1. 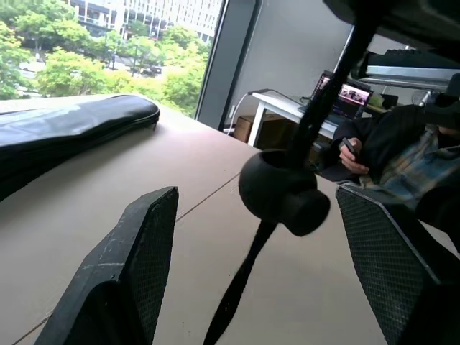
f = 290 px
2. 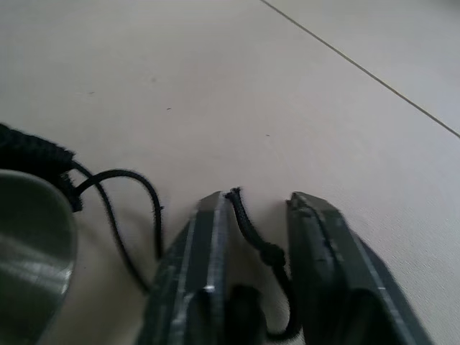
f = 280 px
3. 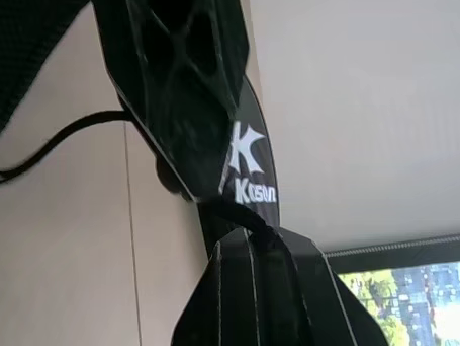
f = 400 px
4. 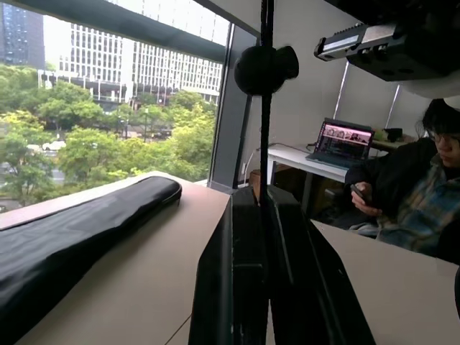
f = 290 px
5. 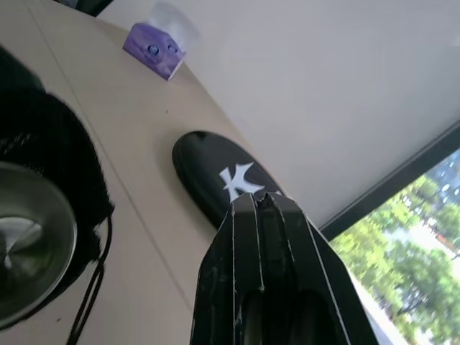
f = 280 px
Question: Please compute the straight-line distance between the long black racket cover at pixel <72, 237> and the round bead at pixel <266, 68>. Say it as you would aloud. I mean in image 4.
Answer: thirty-six centimetres

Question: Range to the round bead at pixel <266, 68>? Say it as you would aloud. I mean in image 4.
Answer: eight centimetres

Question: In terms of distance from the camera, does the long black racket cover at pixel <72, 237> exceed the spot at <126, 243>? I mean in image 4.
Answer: no

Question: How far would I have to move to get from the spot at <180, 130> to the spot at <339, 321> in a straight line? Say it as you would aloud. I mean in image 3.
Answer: four centimetres

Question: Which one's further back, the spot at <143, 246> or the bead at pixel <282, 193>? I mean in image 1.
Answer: the bead at pixel <282, 193>

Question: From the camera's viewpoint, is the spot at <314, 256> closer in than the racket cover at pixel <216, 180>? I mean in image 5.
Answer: yes

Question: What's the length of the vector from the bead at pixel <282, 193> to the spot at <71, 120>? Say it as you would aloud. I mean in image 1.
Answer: thirty-eight centimetres

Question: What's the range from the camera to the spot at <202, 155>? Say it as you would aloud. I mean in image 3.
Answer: eight centimetres

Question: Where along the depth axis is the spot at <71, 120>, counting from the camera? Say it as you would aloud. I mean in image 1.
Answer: thirty-eight centimetres

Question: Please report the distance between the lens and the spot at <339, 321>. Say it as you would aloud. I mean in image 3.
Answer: six centimetres

